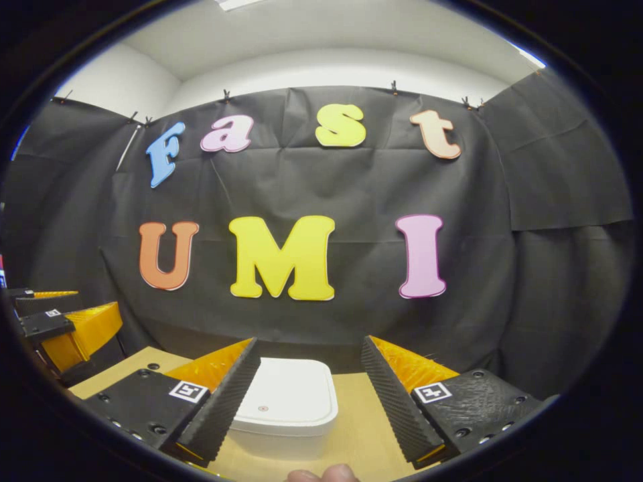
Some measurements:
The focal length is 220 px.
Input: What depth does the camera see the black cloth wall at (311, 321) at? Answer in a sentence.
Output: Looking through the camera, the black cloth wall at (311, 321) is about 633 millimetres away.
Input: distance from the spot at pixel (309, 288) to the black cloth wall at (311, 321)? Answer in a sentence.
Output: The estimated distance from the black cloth wall at (311, 321) to the spot at pixel (309, 288) is 123 millimetres.
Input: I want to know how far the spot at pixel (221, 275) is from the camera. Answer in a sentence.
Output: The camera's distance to the spot at pixel (221, 275) comes out to 657 millimetres.
